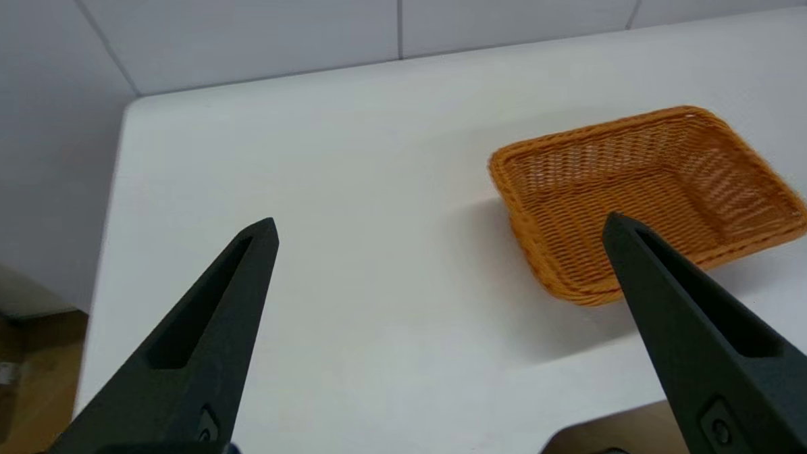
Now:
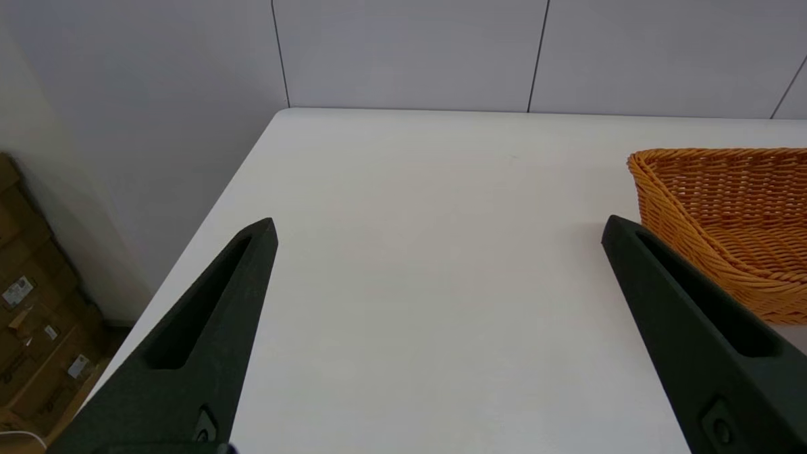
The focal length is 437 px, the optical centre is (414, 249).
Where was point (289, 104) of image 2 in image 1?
[136, 92]
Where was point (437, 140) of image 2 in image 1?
[311, 121]
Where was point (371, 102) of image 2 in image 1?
[230, 76]
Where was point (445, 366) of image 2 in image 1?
[356, 395]
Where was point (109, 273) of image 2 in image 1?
out of view
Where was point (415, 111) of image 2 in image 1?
[281, 79]
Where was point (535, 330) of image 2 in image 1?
[425, 340]
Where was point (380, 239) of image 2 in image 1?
[277, 270]
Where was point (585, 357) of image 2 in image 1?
[465, 356]
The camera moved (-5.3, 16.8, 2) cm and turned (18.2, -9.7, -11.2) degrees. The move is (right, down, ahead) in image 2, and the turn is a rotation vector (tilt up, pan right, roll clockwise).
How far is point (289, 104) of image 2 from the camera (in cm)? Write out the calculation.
In image 1: (136, 92)
Lens distortion: small
Corrected for the turn = (136, 92) rotated by (-18.2, 9.7, 11.2) degrees = (263, 206)
Parallax in y = 206 - 104 = 102 px
Pixels from centre = 206 - 249 = -43 px
Depth = (focal length × move down - pixels from centre × move ahead) / parallax = (437 × 16.8 - (-43) × 2) / 102 = (7341.6 - (-86)) / 102 = 7427.6 / 102 = 72.8 cm
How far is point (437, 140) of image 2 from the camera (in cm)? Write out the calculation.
In image 1: (311, 121)
Lens distortion: small
Corrected for the turn = (311, 121) rotated by (-18.2, 9.7, 11.2) degrees = (402, 255)
Parallax in y = 255 - 140 = 115 px
Pixels from centre = 255 - 249 = 6 px
Depth = (focal length × move down - pixels from centre × move ahead) / parallax = (437 × 16.8 - 6 × 2) / 115 = (7341.6 - 12) / 115 = 7329.6 / 115 = 63.7 cm
